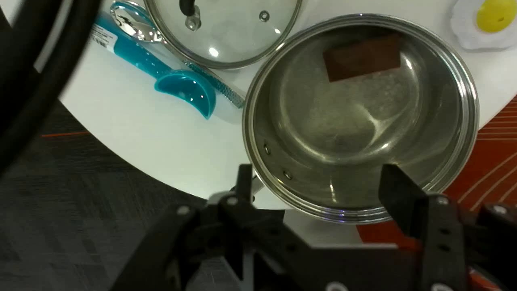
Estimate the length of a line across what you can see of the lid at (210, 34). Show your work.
Real span ≈ 13.9 cm
Endpoints: (162, 34), (287, 34)
Apparent span = 287 - 162 = 125 px
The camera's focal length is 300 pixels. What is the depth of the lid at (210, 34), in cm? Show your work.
Depth = focal length × real span / apparent span = 300 × 13.9 / 125 = 33.4 cm
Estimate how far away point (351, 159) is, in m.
0.346
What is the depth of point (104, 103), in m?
0.388
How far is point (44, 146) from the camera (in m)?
1.419
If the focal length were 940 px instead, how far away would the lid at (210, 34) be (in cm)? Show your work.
Depth = focal length × real span / apparent span = 940 × 13.9 / 125 = 104.5 cm
